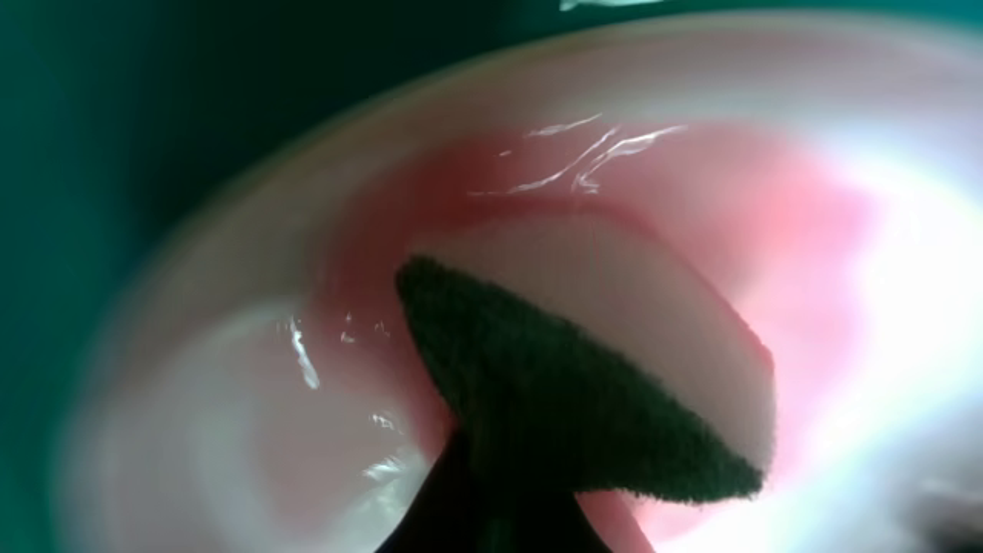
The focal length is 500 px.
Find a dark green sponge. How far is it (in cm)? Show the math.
Position in the image: (575, 423)
Edges: (506, 494), (601, 345)
Size in pixels = √((601 - 506)² + (494 - 345)²) = 177 px
Actual size ≈ 2.7 cm
Depth = focal length · actual size / size in pixels = 500 · 2.7 / 177 = 7.6 cm
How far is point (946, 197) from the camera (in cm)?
7.6
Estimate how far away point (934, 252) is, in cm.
8.0
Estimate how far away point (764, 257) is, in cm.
8.1
